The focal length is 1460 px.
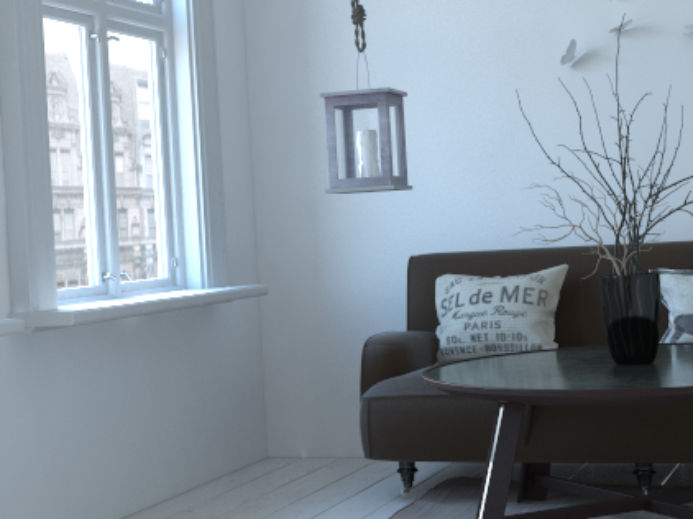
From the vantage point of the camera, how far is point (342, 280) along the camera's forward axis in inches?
239

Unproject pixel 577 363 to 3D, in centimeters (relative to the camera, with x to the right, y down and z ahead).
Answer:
(71, 32, 448)

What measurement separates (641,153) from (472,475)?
140 centimetres

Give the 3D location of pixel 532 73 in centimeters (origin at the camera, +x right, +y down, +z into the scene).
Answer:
(74, -74, 576)

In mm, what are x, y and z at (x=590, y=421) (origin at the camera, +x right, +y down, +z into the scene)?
(789, 522, 4734)

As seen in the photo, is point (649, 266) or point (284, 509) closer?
point (284, 509)

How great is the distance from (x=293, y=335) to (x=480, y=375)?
1.96 meters

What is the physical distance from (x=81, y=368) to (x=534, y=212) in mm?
1954

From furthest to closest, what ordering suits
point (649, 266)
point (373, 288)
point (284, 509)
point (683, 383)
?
point (373, 288) > point (649, 266) > point (284, 509) > point (683, 383)

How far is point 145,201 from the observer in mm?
5467

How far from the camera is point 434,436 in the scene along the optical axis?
4.92 metres

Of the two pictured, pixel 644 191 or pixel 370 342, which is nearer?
pixel 370 342

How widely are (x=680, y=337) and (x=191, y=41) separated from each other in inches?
84.6

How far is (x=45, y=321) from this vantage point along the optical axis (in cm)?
441

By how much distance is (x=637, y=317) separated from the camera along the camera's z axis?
4299 mm

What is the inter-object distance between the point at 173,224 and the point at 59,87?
2.84 feet

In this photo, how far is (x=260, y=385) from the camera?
619 centimetres

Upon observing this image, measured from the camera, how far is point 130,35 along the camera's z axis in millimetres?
5369

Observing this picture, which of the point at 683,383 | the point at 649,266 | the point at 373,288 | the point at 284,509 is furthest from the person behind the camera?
the point at 373,288

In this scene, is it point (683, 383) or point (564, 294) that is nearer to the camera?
point (683, 383)

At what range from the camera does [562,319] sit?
5459 millimetres

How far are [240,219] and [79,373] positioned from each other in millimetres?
1424

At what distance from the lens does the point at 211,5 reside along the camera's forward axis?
5.74 m
